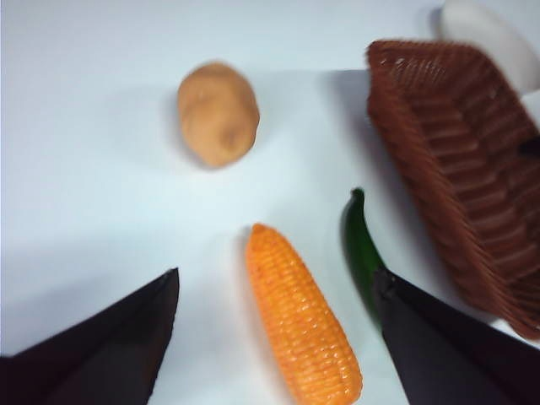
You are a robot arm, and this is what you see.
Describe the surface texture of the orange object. Its surface is covered in rows of small, kernel-like bumps.
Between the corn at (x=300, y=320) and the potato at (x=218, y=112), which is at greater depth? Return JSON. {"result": "potato"}
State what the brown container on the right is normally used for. It is normally used for holding or carrying things, such as food.
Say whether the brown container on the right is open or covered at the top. The brown container is open at the top.
